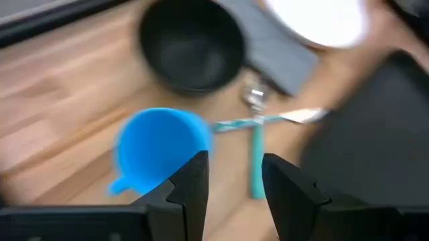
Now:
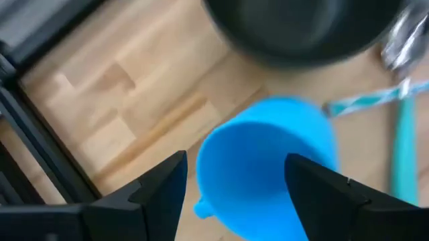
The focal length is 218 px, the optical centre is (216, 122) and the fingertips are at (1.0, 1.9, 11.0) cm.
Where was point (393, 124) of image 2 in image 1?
[252, 141]
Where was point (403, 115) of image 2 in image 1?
[257, 134]
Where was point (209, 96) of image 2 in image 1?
[129, 113]
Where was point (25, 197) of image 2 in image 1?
out of view
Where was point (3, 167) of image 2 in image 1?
out of view
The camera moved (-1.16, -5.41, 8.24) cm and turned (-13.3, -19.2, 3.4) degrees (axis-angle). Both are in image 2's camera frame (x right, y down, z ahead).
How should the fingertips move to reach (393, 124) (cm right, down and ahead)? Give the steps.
Match in image 1: (252, 141)
Lens distortion: small
Corrected for the turn = (252, 141) rotated by (13.3, 19.2, -3.4) degrees = (335, 84)
Shift in x = 335 - 393 = -58 px
Pixels from centre = 335 - 216 = 119 px
Depth = (focal length * move right - pixels from centre * move ahead) / shift = (218 * (-1.16) - 119 * 8.24) / (-58) = (-252.88 - 980.56) / (-58) = -1233.44 / (-58) = 21.3 cm
Right of the camera ≈ 17.6 cm
Down from the camera ≈ 0.2 cm
From the fingertips = (right, down, depth) - fingertips = (17.6, 0.2, 21.3) - (1.0, 1.9, 11.0) = (16.6, -1.7, 10.3) cm
Between the fingers? no
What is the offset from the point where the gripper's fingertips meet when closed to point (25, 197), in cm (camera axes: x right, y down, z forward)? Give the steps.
Match in image 1: out of view, so can't triangulate
Depth ≈ 21.6 cm
Right of the camera ≈ -19.2 cm
Down from the camera ≈ 7.5 cm
From the fingertips = (right, down, depth) - fingertips = (-19.2, 7.5, 21.6) - (1.0, 1.9, 11.0) = (-20.2, 5.6, 10.6) cm
Between the fingers? no
